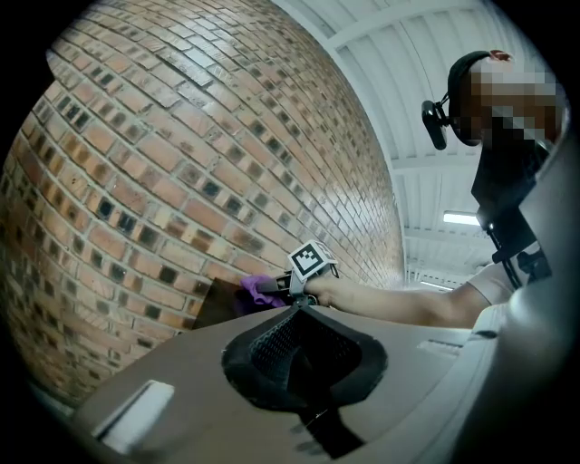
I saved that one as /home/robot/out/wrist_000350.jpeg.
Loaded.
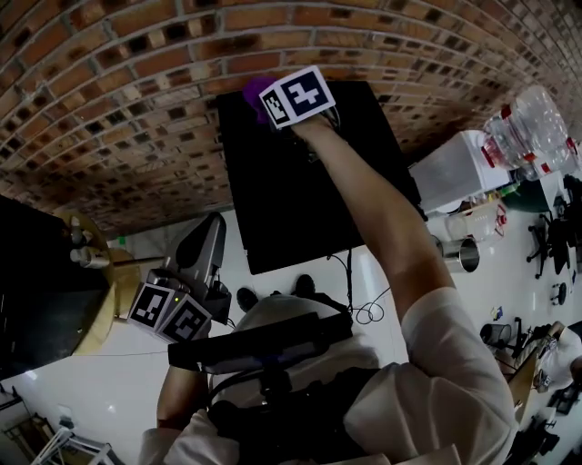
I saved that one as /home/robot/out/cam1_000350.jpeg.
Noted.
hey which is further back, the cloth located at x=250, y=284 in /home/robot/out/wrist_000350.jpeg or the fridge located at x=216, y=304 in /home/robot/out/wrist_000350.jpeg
the cloth

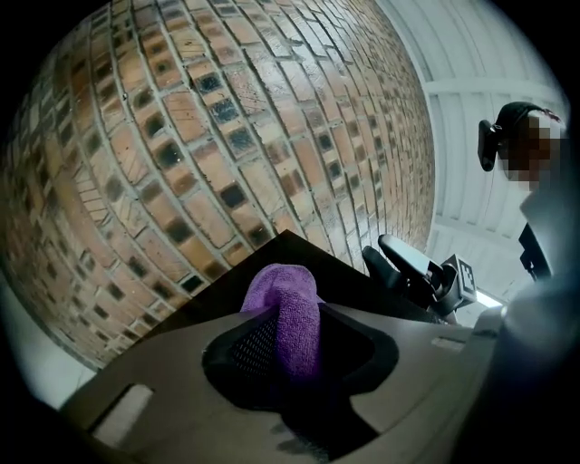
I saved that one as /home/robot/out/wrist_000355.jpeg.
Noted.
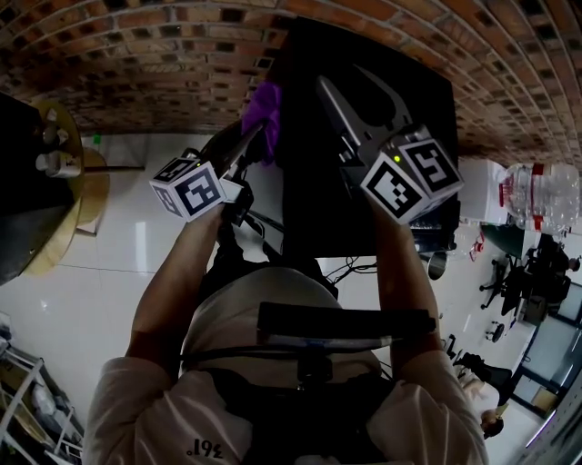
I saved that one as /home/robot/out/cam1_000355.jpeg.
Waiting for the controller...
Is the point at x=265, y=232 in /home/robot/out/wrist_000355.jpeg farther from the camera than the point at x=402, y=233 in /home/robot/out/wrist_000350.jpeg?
no

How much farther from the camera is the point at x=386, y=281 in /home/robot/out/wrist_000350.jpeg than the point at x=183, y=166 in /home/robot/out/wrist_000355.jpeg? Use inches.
60.3 in

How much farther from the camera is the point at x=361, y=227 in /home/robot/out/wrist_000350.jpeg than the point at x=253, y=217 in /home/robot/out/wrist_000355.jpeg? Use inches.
23.5 in

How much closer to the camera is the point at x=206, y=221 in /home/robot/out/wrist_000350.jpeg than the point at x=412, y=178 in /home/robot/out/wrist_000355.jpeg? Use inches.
10.4 in

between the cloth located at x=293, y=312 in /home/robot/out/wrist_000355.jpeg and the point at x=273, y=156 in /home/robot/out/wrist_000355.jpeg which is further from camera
the point at x=273, y=156 in /home/robot/out/wrist_000355.jpeg

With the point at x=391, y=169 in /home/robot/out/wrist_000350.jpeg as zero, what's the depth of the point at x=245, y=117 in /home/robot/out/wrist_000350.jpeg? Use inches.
-38.1 in

